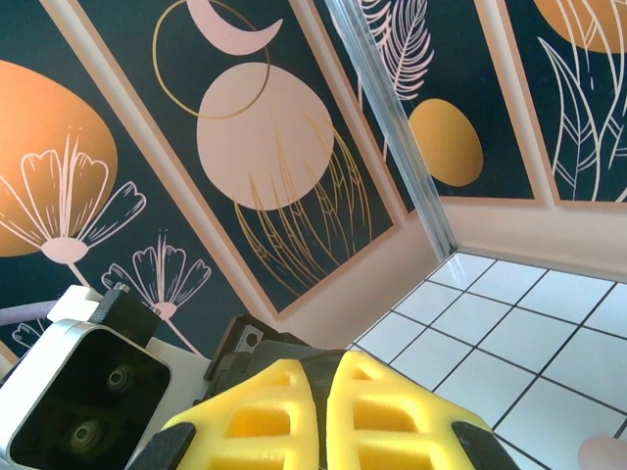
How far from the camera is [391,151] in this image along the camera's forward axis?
0.800 m

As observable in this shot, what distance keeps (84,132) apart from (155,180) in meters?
0.116

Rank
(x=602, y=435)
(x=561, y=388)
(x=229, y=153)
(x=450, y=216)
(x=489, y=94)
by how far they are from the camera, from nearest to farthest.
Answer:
(x=602, y=435) < (x=561, y=388) < (x=489, y=94) < (x=229, y=153) < (x=450, y=216)

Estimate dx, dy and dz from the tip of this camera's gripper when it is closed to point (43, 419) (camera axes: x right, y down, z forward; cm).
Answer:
(-7.9, 1.7, 1.6)

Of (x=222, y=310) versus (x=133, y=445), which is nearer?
(x=133, y=445)

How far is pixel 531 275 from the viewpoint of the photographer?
65.2cm

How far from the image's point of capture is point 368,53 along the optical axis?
0.723 meters

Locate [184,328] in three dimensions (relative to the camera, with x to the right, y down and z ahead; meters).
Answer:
(-0.219, 0.152, 0.657)

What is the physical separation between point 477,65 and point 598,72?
0.537 ft

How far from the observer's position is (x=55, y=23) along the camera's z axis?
0.524 m

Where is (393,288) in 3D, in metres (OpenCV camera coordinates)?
(0.172, 0.106, 0.833)

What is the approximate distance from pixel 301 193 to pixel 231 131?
16.7 cm

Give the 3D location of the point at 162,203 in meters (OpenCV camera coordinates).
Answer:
(-0.242, -0.058, 0.618)

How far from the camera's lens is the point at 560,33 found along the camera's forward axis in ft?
1.528

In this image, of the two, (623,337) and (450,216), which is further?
(450,216)

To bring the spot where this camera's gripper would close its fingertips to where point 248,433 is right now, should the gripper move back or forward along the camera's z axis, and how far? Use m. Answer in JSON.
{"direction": "back", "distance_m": 0.021}

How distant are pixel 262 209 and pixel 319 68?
0.281 m

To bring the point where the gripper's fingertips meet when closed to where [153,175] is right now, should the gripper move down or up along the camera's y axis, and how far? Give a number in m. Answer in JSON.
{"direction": "up", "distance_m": 0.134}

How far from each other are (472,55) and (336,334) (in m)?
0.549

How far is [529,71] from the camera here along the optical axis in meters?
0.521

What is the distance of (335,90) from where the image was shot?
28.71 inches

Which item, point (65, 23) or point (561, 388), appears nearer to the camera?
point (561, 388)

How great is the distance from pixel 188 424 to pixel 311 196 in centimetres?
68.2

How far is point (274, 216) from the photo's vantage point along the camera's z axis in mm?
708

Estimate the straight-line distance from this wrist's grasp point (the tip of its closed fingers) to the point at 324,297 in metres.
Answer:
0.685

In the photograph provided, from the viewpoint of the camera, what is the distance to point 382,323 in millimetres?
738

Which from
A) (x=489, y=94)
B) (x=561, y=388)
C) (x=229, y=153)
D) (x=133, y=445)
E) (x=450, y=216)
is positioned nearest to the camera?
(x=133, y=445)
